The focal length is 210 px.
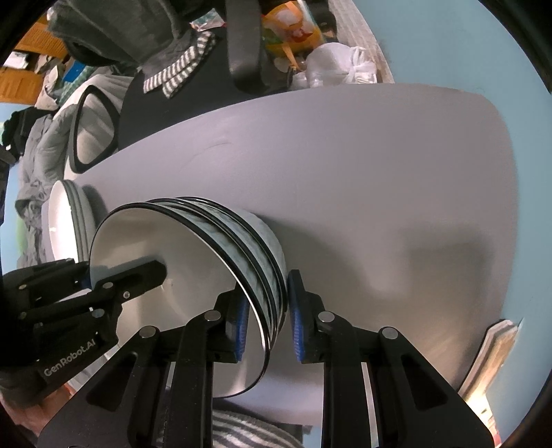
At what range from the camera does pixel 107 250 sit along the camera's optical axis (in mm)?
93

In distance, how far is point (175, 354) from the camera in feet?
0.198

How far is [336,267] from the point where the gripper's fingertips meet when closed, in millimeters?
57

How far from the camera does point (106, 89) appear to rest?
2.288 feet

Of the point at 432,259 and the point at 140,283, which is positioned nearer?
the point at 140,283

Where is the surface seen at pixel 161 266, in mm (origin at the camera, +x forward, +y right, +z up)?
(128, -70, -29)

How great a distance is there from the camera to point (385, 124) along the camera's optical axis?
12.9cm

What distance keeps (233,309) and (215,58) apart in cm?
52.3

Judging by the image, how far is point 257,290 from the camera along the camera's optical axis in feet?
0.265

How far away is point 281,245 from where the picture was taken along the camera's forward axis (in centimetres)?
16.3

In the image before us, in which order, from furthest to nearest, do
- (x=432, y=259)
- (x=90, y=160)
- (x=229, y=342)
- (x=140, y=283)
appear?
(x=90, y=160) > (x=432, y=259) > (x=140, y=283) > (x=229, y=342)

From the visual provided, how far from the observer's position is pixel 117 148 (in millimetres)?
505

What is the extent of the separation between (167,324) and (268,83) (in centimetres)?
31.8

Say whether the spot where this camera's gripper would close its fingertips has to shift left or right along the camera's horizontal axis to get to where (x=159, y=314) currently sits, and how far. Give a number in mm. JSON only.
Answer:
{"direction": "left", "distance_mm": 76}

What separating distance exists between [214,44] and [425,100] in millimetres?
480

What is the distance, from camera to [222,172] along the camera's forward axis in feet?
0.559

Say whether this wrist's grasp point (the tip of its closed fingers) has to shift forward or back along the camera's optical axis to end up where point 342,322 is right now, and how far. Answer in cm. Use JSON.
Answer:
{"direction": "back", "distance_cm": 5.6}

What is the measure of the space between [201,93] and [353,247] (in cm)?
45.4

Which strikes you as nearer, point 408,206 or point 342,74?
point 408,206

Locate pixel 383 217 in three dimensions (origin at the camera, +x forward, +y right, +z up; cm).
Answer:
(13.9, 8.5, 0.4)

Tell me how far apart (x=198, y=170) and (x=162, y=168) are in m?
0.046

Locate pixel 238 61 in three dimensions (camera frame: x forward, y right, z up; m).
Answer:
(0.212, -0.036, 0.205)

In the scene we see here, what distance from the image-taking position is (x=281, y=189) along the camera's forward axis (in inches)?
6.24

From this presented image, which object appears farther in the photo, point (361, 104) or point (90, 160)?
point (90, 160)

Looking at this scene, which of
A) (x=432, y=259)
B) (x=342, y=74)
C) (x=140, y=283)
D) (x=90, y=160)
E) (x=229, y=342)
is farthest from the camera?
(x=90, y=160)

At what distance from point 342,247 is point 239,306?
98 mm

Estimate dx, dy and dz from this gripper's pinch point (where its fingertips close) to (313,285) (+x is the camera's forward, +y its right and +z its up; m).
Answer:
(0.031, 0.035, -0.013)
